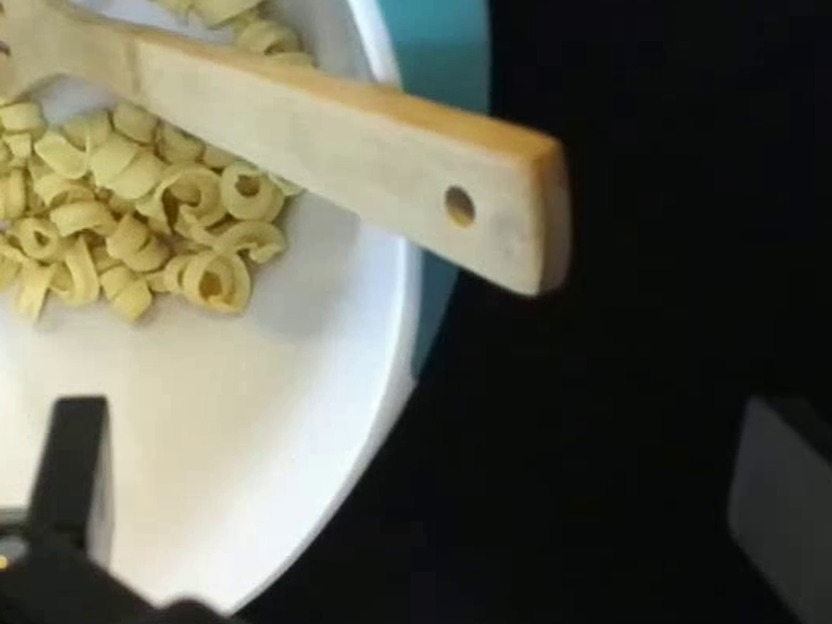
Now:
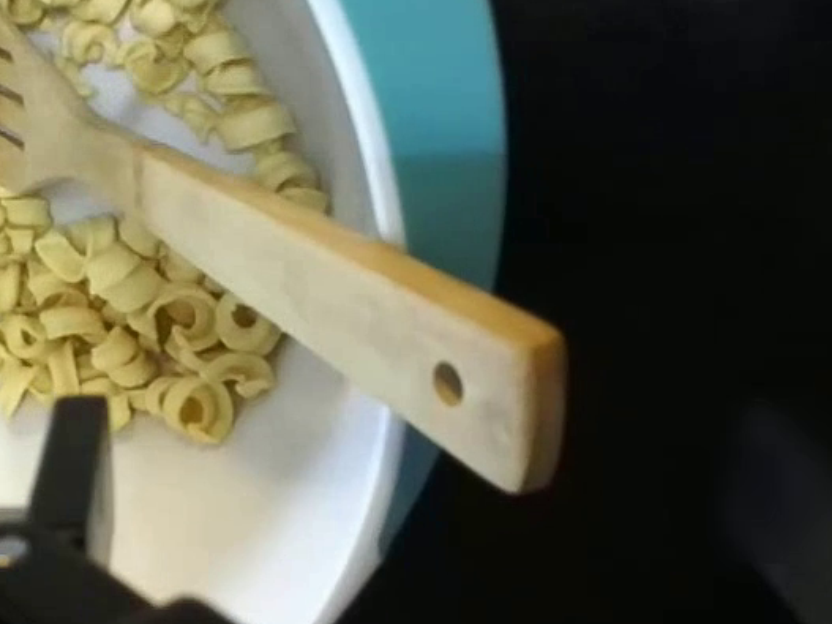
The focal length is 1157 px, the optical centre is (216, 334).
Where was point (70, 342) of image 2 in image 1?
[82, 236]
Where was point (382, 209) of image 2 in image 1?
[374, 52]
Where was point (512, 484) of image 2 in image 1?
[529, 287]
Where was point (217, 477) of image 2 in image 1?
[240, 345]
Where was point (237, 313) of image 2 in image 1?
[240, 184]
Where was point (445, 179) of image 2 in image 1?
[430, 17]
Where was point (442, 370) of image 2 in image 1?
[453, 194]
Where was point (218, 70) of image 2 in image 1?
out of view
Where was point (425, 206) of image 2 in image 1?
[414, 46]
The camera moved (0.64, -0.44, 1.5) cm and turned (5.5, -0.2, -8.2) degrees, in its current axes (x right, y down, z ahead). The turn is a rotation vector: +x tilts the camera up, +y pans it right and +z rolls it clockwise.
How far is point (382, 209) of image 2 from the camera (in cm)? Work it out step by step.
In image 1: (374, 52)
Lens distortion: small
With the camera's turn undone = (374, 52) rotated by (-5.5, 0.2, 8.2) degrees = (405, 192)
Parallax in x = 405 − 382 = 23 px
Pixels from centre = 405 − 216 = 189 px
Depth = (focal length × move right − pixels from centre × move ahead) ÷ parallax = (1157 × 0.64 − 189 × 1.5) ÷ 23 = (740.48 − 283.5) ÷ 23 = 456.98 ÷ 23 = 19.9 cm
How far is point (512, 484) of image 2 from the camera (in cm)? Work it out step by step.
In image 1: (529, 287)
Lens distortion: small
With the camera's turn undone = (529, 287) rotated by (-5.5, 0.2, 8.2) degrees = (530, 443)
Parallax in y = 443 − 484 = -41 px
Pixels from centre = 443 − 334 = 109 px
Depth = (focal length × move down − pixels from centre × move ahead) ÷ parallax = (1157 × (-0.44) − 109 × 1.5) ÷ (-41) = (-509.08 − 163.5) ÷ (-41) = -672.58 ÷ (-41) = 16.4 cm
